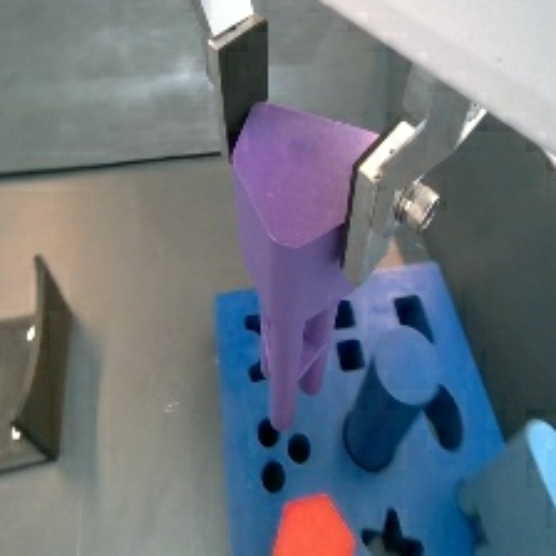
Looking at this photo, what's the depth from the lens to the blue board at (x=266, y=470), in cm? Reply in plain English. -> The blue board at (x=266, y=470) appears at a camera distance of 30.9 cm.
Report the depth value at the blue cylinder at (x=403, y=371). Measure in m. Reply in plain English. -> The camera sees the blue cylinder at (x=403, y=371) at a depth of 0.233 m.
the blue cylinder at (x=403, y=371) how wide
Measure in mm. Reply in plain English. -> The blue cylinder at (x=403, y=371) is roughly 40 mm across.
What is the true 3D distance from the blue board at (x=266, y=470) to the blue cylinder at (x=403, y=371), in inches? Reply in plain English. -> As the crow flies, the blue board at (x=266, y=470) to the blue cylinder at (x=403, y=371) is 5.3 in.
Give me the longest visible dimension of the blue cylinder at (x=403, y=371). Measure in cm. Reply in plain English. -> Along its longest axis, the blue cylinder at (x=403, y=371) measures 9.8 cm.
